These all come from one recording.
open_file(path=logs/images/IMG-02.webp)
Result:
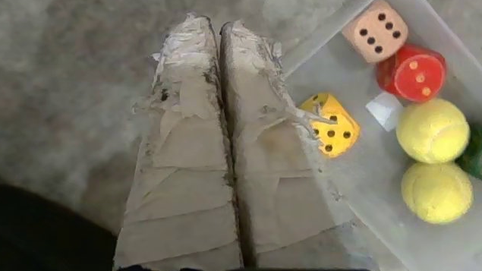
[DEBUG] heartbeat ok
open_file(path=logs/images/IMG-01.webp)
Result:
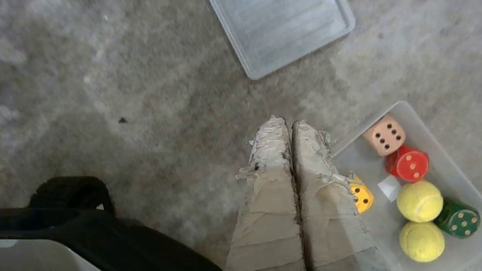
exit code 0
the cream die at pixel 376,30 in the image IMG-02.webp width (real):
1.9 in
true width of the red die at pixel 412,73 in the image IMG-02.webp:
2.3 in
